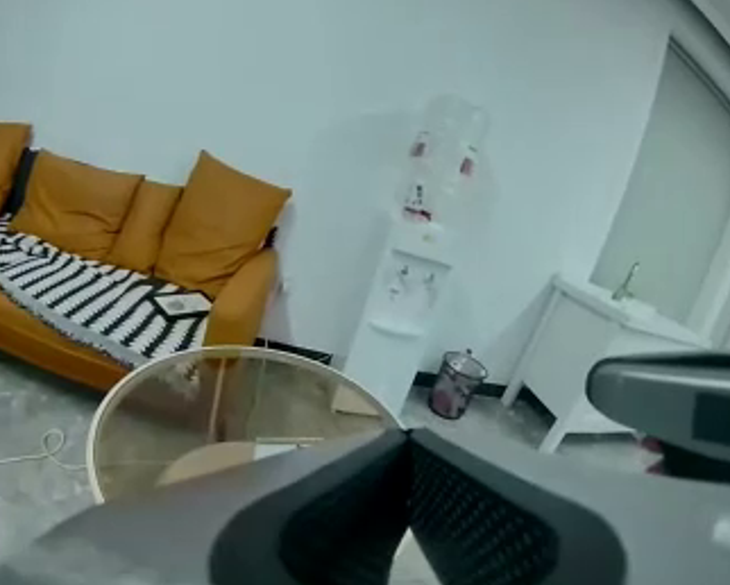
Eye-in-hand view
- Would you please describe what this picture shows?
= A tilted view from behind a dark gripper shows a room with a sofa draped in a patterned throw, a round glass-topped table, a water dispenser, a small waste bin and a white washstand with a tap against pale walls.
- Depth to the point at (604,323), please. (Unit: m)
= 1.2
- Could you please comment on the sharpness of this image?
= The image is somewhat soft and blurry, with little fine detail.
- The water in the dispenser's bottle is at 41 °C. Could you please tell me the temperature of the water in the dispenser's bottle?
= It is 41 °C.
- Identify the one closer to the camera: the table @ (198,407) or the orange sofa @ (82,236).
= table
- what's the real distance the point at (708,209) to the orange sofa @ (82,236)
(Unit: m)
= 3.4
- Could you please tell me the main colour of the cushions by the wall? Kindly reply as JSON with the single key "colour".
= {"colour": "orange-brown"}
